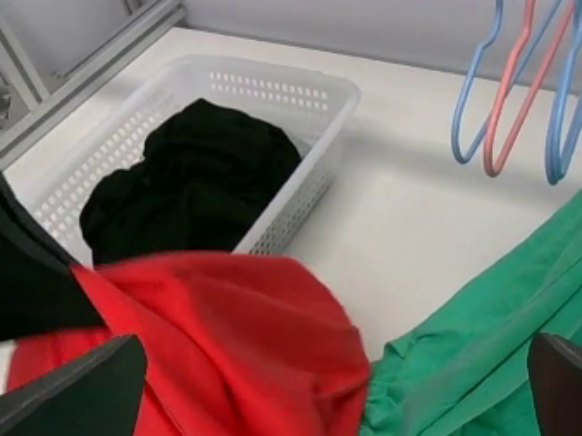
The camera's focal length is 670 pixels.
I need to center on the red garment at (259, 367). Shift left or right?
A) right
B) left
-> B
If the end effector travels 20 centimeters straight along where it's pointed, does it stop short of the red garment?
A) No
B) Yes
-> A
